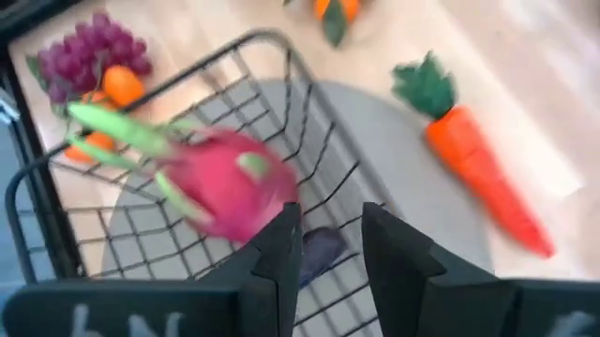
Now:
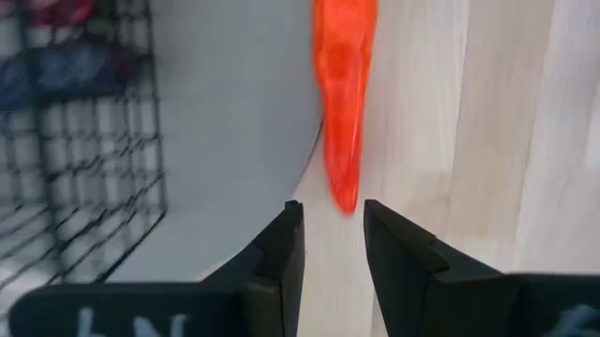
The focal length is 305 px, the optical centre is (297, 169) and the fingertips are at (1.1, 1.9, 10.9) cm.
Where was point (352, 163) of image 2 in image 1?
[517, 210]
